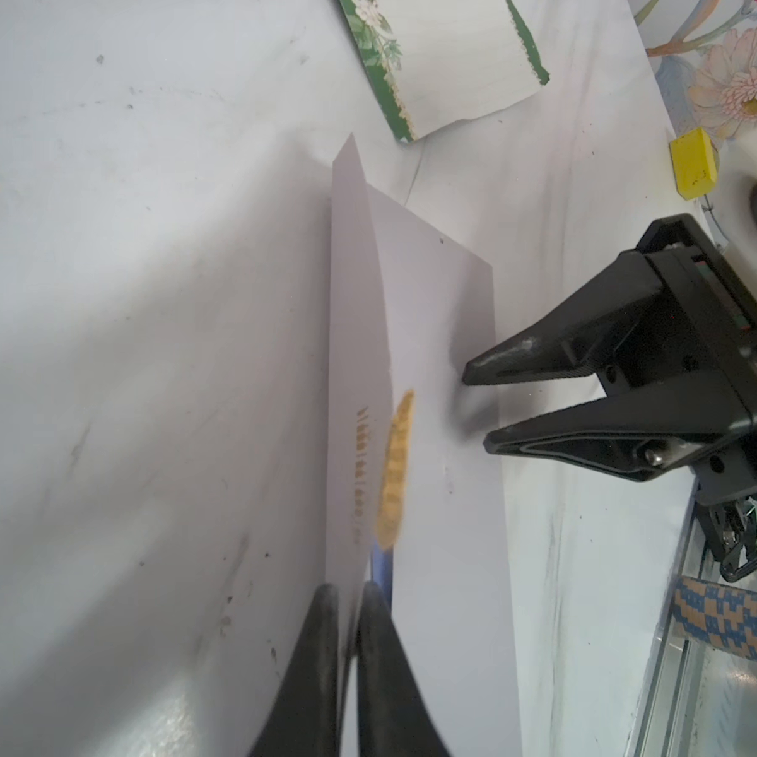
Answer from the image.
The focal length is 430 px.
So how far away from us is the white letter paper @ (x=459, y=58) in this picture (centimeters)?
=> about 23.9 centimetres
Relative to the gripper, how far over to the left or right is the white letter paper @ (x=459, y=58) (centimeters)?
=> right: 6.1 centimetres
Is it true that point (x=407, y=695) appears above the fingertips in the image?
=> no
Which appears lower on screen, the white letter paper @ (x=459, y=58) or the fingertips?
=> the fingertips
